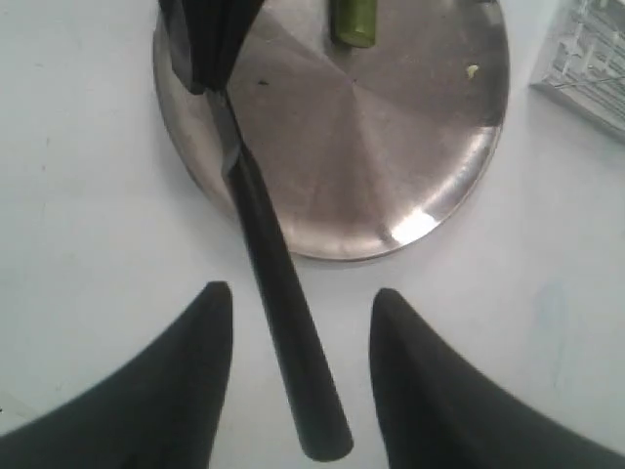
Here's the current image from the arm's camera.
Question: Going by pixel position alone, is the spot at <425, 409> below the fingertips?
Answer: Yes.

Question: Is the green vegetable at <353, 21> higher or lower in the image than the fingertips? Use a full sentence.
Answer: The green vegetable at <353, 21> is higher in the image.

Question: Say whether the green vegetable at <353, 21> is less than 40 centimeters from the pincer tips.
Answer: Yes

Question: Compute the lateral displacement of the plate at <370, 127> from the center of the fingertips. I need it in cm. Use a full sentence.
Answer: The TCP must translate sideways to align with the plate at <370, 127>, by 4.4 centimeters right.

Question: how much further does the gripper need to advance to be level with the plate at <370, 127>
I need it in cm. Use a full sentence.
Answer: The remaining forward travel before the fingers are even with the plate at <370, 127> is 23.4 centimeters.

